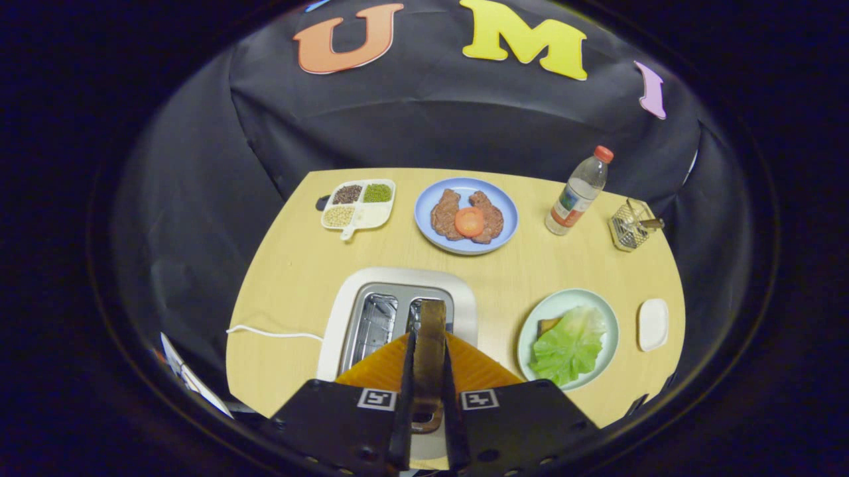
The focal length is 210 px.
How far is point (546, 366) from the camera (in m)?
0.228
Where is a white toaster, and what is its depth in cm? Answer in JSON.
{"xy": [464, 288], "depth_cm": 16.8}
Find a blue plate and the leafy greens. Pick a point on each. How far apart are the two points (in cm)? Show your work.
Blue plate: pixel (424, 199), depth: about 44.0 cm
Leafy greens: pixel (570, 344), depth: about 23.3 cm
Offset in the image plane: about 36.1 cm
Depth offset = 44.0 - 23.3 = 20.7 cm
Distance = sqrt(offset in the image plane^2 + depth offset^2) = sqrt(36.1^2 + 20.7^2) = 41.6 cm
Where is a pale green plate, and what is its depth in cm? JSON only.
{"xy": [600, 308], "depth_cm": 27.2}
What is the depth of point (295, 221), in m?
0.449
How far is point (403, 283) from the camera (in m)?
0.172
